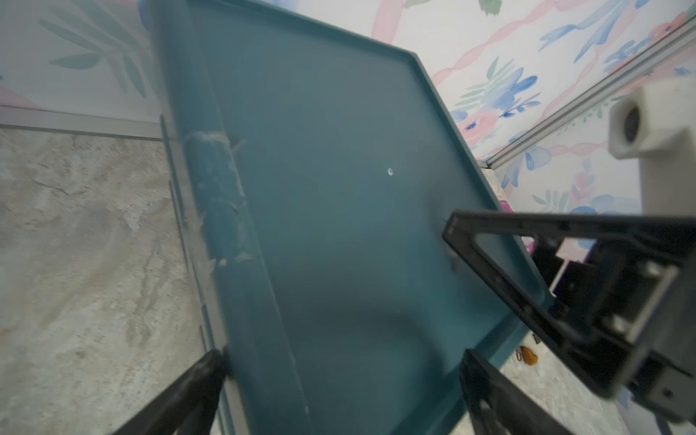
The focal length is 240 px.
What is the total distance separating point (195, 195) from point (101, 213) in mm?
255

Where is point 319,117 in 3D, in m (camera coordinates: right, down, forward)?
(-0.012, -0.050, 0.126)

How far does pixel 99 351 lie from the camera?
20.5cm

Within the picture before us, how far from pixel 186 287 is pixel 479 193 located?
284mm

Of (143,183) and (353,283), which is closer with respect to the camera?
(353,283)

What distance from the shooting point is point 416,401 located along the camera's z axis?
9.4cm

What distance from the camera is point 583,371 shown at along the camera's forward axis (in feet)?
0.30

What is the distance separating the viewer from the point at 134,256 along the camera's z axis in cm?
24.1

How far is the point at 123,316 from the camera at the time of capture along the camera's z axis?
22.0 cm

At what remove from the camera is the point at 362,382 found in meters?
0.09

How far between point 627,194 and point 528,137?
0.817ft

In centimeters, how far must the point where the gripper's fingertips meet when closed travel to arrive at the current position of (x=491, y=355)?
6.9

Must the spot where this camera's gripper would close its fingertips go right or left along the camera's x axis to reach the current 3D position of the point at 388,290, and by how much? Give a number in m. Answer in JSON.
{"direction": "right", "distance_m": 0.020}

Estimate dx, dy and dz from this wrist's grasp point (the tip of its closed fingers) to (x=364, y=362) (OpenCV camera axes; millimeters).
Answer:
(8, -1, -5)

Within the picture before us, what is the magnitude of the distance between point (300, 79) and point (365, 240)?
8.8 centimetres

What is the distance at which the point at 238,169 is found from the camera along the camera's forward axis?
0.09 meters

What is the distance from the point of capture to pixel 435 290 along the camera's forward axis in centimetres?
12.2

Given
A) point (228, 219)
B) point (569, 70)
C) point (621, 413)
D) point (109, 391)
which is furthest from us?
point (621, 413)

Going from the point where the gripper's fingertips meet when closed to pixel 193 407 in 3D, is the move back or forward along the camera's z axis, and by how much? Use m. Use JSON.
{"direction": "back", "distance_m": 0.021}

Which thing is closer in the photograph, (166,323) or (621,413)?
(166,323)

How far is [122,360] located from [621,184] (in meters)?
0.94

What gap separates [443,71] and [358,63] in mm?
319

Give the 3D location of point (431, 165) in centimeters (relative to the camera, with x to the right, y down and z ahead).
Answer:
(5.8, -3.5, 16.2)

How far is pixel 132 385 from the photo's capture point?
0.21 m

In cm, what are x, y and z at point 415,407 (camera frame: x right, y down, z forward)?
(2.8, 6.7, 9.3)

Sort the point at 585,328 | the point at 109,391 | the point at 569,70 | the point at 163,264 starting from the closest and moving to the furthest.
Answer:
1. the point at 585,328
2. the point at 109,391
3. the point at 163,264
4. the point at 569,70

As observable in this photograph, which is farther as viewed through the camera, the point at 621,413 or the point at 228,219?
the point at 621,413
